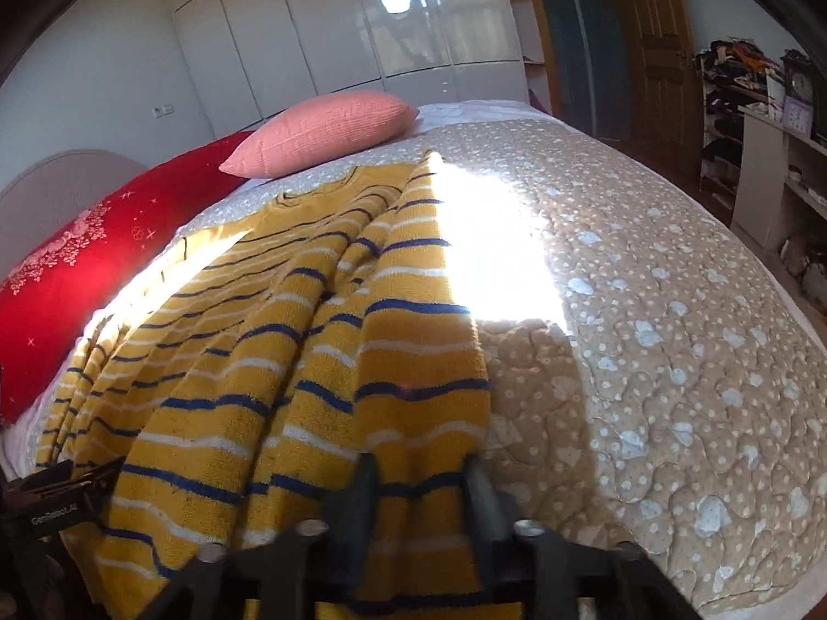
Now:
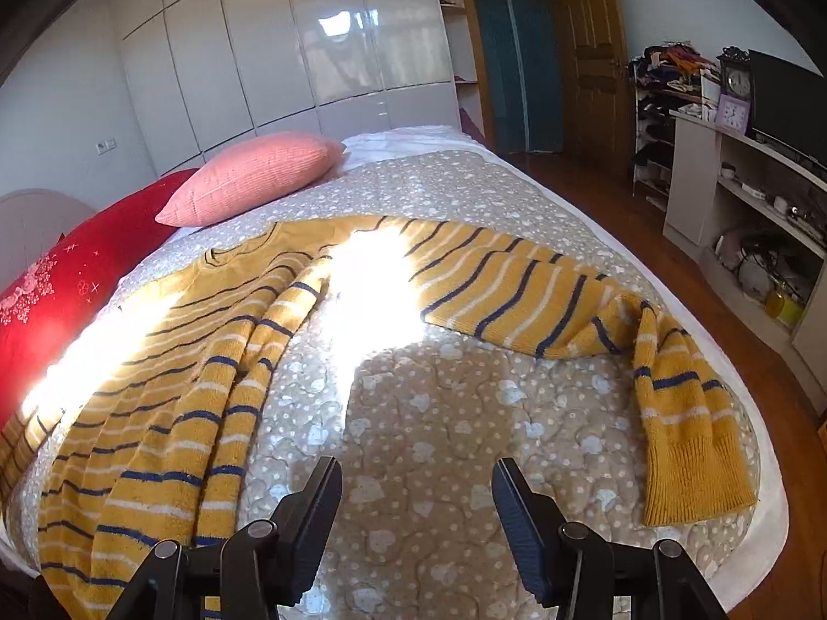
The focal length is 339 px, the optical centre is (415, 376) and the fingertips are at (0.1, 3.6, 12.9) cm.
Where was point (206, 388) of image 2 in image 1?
[285, 299]
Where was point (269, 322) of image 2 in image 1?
[364, 240]
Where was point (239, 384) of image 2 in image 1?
[326, 302]
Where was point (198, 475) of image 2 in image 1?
[266, 402]
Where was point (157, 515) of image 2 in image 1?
[202, 451]
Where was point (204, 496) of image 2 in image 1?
[270, 430]
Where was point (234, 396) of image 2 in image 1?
[320, 316]
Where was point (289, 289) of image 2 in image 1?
[386, 213]
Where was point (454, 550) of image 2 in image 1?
[605, 510]
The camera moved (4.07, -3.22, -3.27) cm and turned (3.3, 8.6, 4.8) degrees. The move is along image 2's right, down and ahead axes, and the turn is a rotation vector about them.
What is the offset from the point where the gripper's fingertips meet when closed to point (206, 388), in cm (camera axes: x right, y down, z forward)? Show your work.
Match in image 1: (285, 299)
Lens distortion: too large to triangulate
Depth by eye ~ 19.4 cm
Right of the camera ~ -13.8 cm
Down from the camera ~ 0.8 cm
From the fingertips = (right, down, depth) - fingertips = (-13.8, 0.8, 19.4) - (0.1, 3.6, 12.9) = (-13.9, -2.8, 6.5) cm
Between the fingers? no
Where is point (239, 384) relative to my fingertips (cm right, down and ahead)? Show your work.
Match in image 1: (326, 302)
Lens distortion: large, but it has little effect on this depth
With the camera's turn undone = (326, 302) rotated by (-3.3, -8.6, -4.8) degrees = (265, 329)
Disparity in y = 329 - 384 = -55 px
Pixels from centre = 329 - 376 = -47 px
Depth = (focal length * move down - pixels from centre * move ahead) / disparity = (339 * (-3.22) - (-47) * (-3.27)) / (-55) = (-1091.58 - 153.69) / (-55) = -1245.27 / (-55) = 22.6 cm
Right of the camera ~ -13.0 cm
Down from the camera ~ 0.6 cm
From the fingertips = (right, down, depth) - fingertips = (-13.0, 0.6, 22.6) - (0.1, 3.6, 12.9) = (-13.1, -3.0, 9.7) cm
Between the fingers? no
